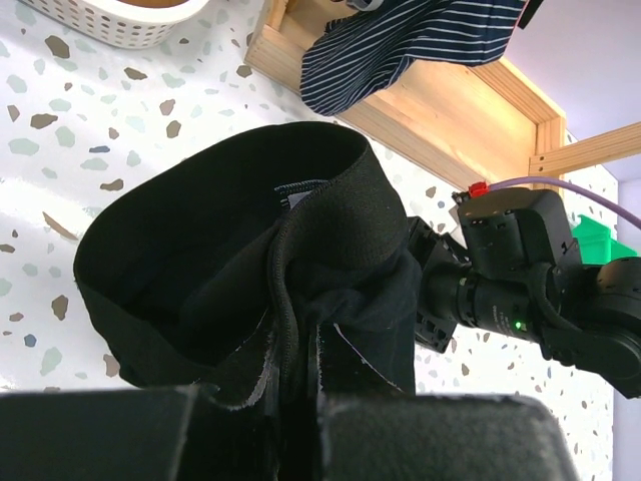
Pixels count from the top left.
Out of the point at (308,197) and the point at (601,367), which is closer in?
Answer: the point at (308,197)
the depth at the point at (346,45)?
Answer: around 35.9 cm
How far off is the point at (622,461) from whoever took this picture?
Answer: around 72.7 cm
